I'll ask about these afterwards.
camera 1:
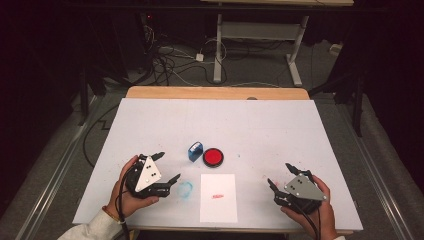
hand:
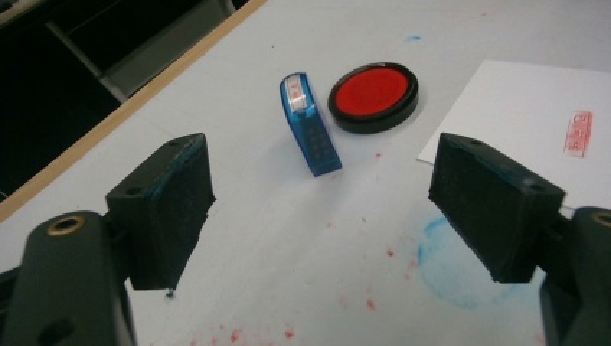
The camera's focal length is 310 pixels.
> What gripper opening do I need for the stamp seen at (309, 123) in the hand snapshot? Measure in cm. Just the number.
1.9
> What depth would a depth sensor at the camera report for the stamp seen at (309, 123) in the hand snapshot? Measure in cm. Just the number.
18.9
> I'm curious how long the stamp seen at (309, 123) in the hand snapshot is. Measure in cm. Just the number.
6.8
